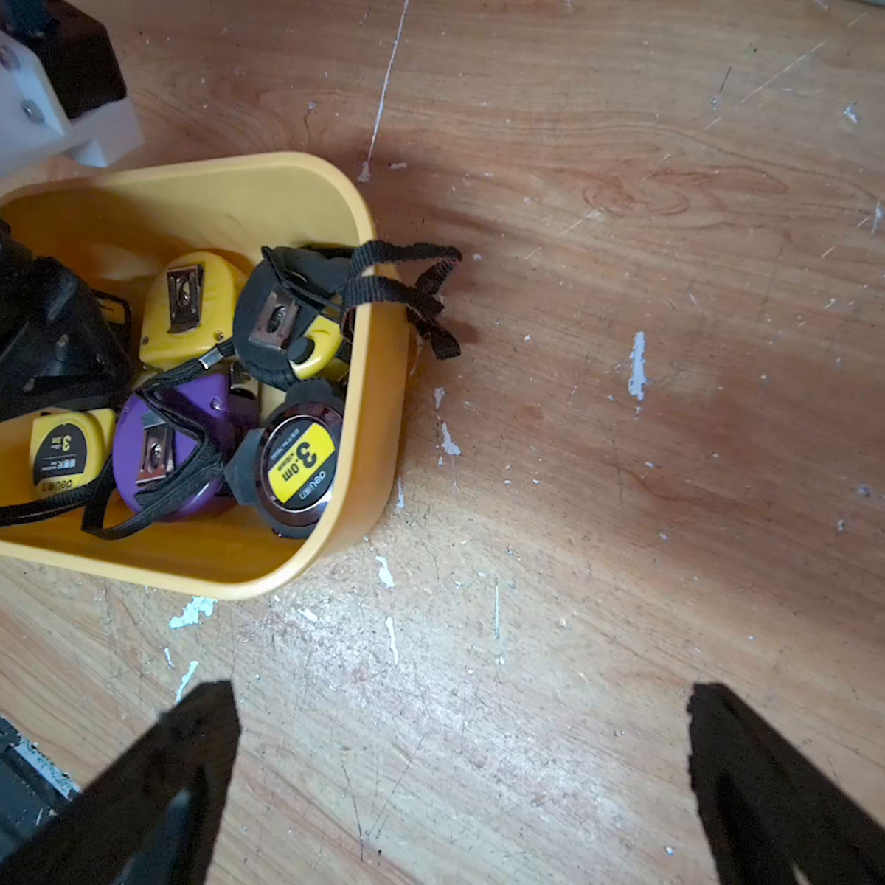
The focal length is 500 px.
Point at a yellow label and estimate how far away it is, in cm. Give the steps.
Location: (290, 474)
Opposite edges: (272, 492), (328, 432)
Apparent size = √((328 - 272)² + (492 - 432)²) = 82 px
Actual size ≈ 3.3 cm
Depth = focal length · actual size / apparent size = 500 · 3.3 / 82 = 20.1 cm
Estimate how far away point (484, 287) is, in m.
0.238
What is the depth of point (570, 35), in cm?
24.3
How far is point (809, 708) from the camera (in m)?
0.179
